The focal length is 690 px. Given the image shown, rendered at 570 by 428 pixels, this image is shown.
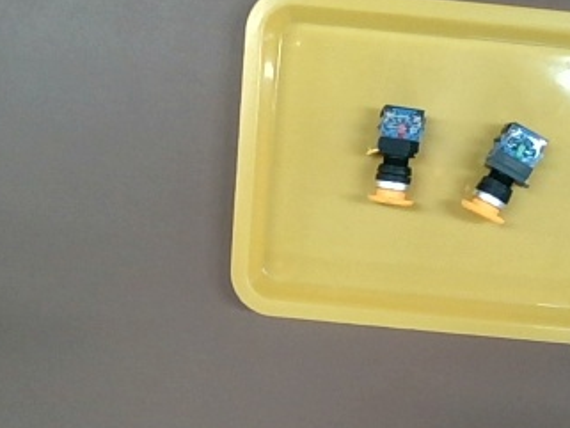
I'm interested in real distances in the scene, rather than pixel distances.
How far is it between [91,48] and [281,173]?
18.7cm

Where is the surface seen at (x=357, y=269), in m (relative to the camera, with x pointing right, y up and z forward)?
(0.064, -0.049, 0.600)

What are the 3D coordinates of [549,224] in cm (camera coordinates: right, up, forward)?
(22.9, -0.9, 58.1)

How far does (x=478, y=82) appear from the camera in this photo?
57.2 centimetres

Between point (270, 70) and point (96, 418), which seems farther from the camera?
point (96, 418)

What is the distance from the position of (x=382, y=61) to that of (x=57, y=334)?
374 mm

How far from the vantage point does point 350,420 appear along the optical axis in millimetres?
614

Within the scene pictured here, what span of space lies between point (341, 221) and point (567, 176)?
0.196 meters

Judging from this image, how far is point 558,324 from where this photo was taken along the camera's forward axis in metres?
0.570

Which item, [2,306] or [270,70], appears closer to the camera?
[270,70]

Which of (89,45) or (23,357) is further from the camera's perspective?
(23,357)

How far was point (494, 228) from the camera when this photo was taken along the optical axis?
0.585 m

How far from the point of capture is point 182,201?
0.605 meters

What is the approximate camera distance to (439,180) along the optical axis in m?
0.585

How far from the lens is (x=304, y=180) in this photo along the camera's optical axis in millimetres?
594

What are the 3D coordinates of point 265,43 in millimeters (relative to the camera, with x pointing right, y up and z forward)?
(-15, 135, 565)

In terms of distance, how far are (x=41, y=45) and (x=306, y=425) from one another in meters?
0.400

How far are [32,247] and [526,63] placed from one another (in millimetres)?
452

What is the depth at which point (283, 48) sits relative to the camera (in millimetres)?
582

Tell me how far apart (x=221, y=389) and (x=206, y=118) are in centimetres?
24.2

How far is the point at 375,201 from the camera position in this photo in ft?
1.935
